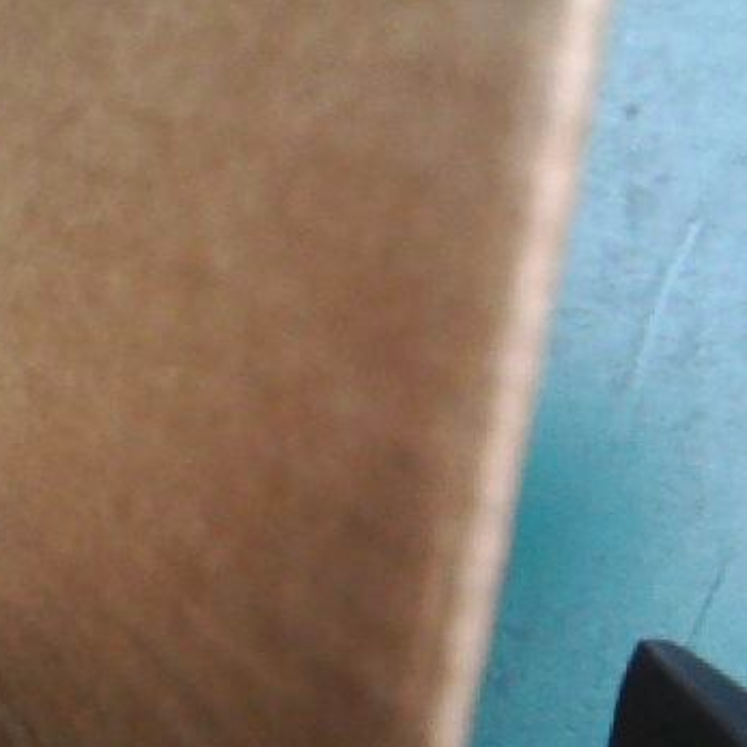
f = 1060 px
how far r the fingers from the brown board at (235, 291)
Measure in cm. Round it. ~6 centimetres.
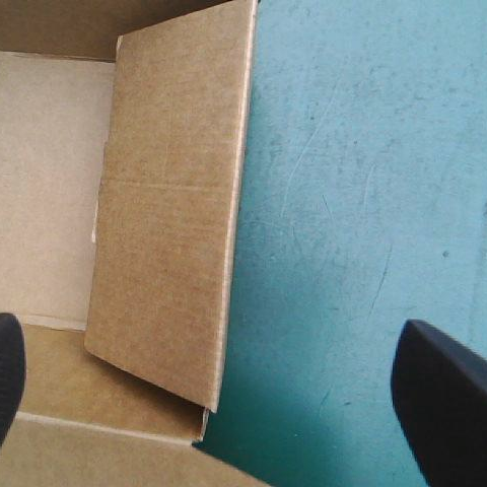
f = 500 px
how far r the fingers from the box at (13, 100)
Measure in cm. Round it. ~28 centimetres.
